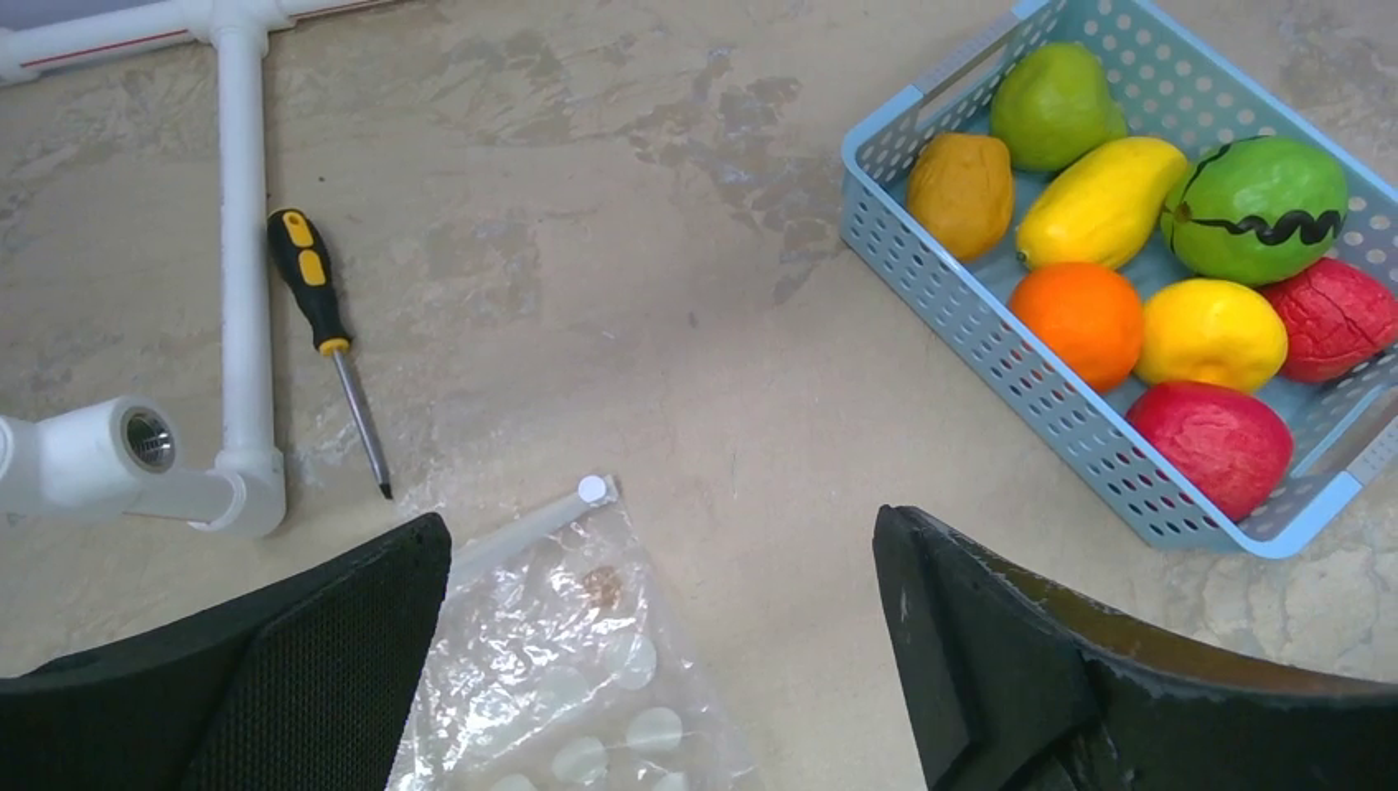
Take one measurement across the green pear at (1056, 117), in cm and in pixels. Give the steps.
Physical size: about 7.0 cm
Opposite edges: (1024, 56), (1078, 158)
Size in the image = sqrt((1078 - 1024)^2 + (158 - 56)^2) = 115 px
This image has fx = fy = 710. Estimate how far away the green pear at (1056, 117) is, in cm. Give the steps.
Depth = focal length * physical size / size in the image = 710 * 7.0 / 115 = 43.2 cm
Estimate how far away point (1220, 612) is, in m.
0.391
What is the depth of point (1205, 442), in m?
0.345
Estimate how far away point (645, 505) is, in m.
0.412
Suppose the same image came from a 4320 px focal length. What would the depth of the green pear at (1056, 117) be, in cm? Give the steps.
Depth = focal length * physical size / size in the image = 4320 * 7.0 / 115 = 263.0 cm
